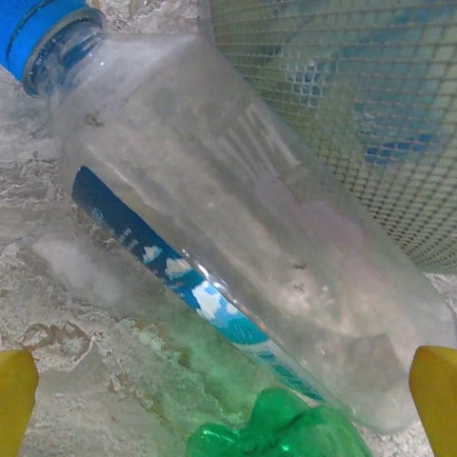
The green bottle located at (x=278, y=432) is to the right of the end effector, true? Yes
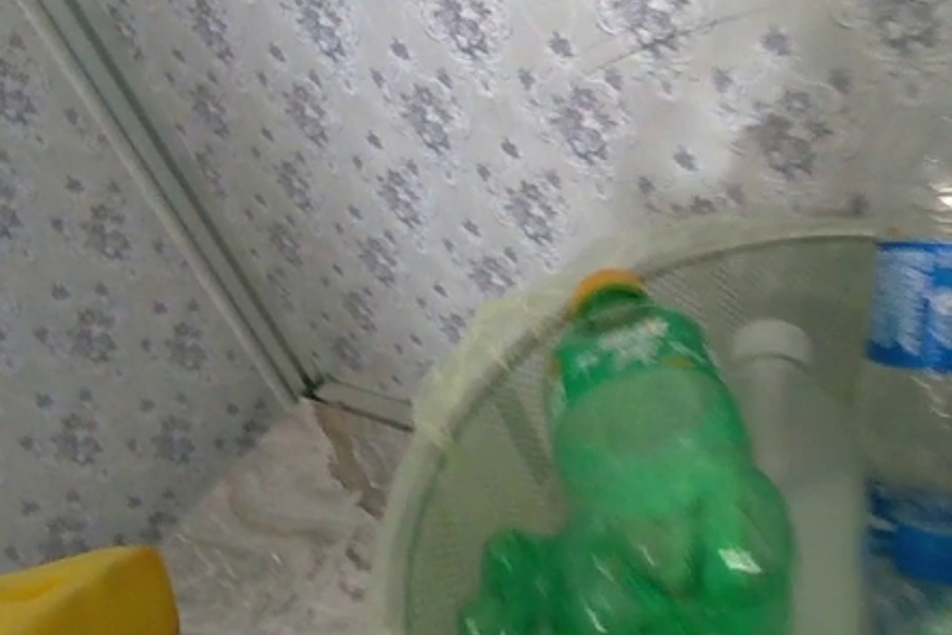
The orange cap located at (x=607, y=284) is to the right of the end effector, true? Yes
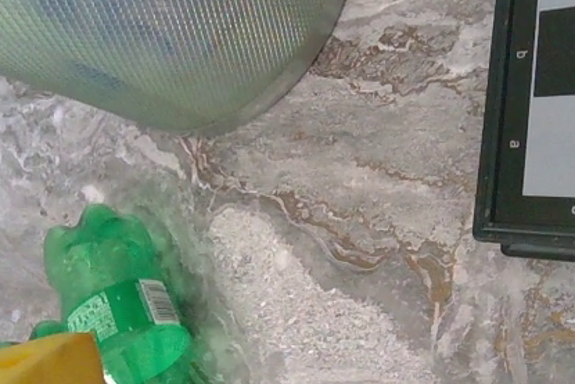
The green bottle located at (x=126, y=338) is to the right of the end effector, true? No
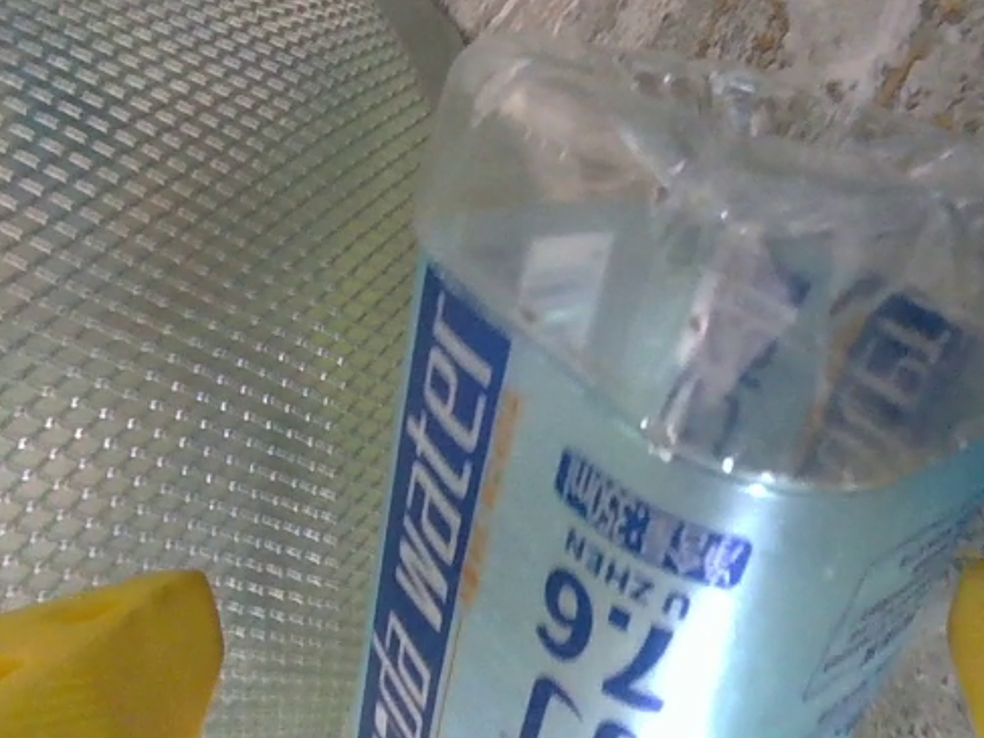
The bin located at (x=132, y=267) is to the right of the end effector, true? No
